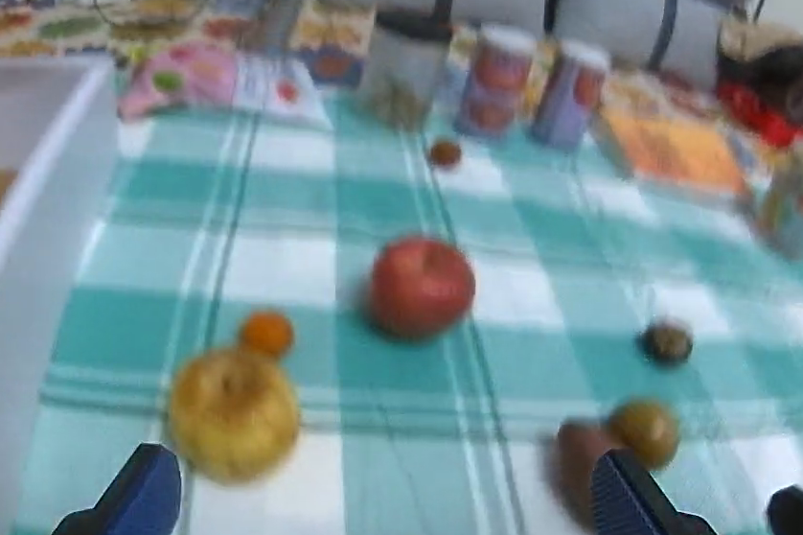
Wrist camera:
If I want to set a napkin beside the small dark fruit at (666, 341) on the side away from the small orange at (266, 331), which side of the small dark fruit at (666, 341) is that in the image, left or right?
right
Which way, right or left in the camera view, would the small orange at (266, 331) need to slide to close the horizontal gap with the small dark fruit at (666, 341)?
right
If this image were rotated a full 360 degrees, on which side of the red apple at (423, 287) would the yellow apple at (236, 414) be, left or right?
left
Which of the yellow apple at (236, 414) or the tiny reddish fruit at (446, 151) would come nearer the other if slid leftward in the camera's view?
the tiny reddish fruit
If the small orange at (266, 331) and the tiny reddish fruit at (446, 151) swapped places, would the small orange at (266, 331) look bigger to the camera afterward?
no
